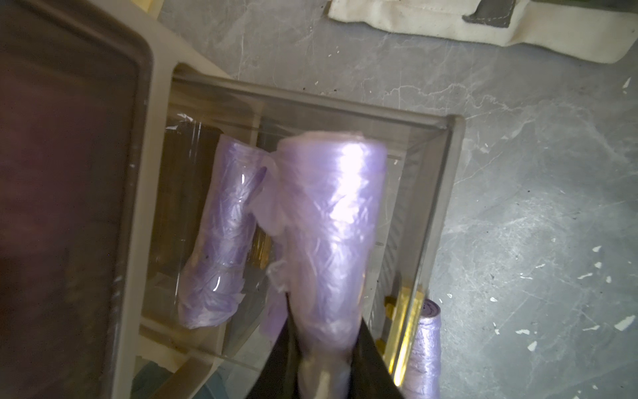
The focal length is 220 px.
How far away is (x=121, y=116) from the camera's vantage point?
0.079 meters

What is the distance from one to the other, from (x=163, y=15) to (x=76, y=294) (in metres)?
0.328

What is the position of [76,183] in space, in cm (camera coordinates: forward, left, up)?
(7.0, 7.8, 0.3)

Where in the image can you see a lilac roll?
(331, 224)

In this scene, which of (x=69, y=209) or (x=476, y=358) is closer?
(x=69, y=209)

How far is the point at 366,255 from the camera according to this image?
67 mm

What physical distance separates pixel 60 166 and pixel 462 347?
29.9cm

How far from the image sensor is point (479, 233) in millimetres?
207

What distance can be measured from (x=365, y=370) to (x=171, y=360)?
7.04 inches

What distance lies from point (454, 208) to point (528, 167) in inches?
2.69

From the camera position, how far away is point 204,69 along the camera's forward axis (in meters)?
0.109

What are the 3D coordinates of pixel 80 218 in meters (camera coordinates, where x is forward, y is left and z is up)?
(0.074, 0.080, -0.008)

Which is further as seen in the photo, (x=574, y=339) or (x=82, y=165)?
(x=574, y=339)

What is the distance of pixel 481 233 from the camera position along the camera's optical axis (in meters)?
0.207

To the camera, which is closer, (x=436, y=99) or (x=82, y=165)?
(x=82, y=165)

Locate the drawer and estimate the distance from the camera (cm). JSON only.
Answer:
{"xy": [445, 193], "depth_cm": 8.4}

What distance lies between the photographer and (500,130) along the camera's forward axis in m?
0.200

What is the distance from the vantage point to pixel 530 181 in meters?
0.197

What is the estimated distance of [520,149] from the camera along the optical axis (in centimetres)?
19.7
